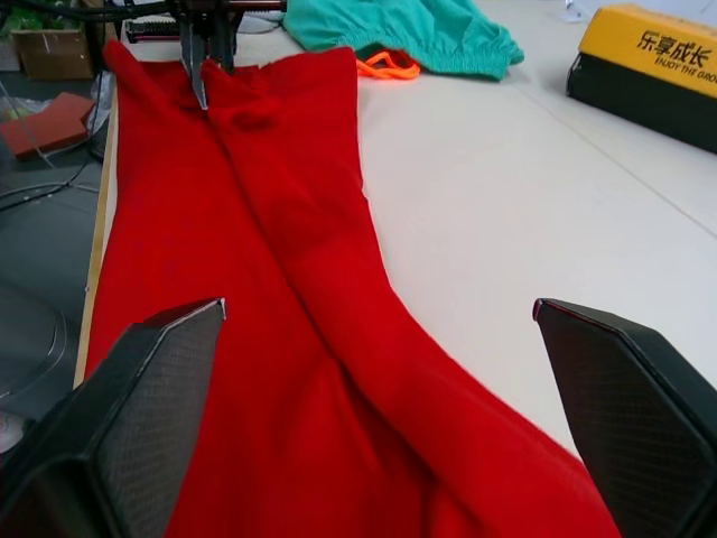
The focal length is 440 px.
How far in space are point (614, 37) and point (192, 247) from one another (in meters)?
0.452

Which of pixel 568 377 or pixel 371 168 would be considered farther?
pixel 371 168

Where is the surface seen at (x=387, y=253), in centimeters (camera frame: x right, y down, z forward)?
(1.6, -0.7, 23.8)

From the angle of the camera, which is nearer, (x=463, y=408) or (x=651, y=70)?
(x=463, y=408)

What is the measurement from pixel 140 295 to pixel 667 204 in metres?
0.357

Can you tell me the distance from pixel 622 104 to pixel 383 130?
282mm

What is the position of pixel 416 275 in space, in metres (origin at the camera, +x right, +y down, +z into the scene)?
(0.031, 0.004, 0.230)

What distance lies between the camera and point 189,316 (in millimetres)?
82

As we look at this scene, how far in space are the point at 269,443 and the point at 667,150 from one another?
0.436m

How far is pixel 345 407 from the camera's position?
6.38 inches

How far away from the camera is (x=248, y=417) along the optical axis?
15.5cm

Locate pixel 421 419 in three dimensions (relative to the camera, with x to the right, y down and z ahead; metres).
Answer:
(0.023, 0.055, 0.159)

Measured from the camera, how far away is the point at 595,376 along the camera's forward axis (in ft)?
0.253

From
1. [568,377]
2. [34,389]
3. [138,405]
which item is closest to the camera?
[138,405]

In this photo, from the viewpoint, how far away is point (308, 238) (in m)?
0.221

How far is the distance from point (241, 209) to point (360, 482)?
153 millimetres

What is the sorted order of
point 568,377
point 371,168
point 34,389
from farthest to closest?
point 34,389 > point 371,168 > point 568,377

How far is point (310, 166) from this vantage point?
0.871ft

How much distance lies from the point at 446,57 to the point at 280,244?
0.355 m

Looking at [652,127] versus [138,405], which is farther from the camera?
[652,127]

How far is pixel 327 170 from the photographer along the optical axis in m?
0.262

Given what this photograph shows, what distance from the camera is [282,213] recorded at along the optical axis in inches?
9.09

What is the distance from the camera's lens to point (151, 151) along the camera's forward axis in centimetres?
26.0
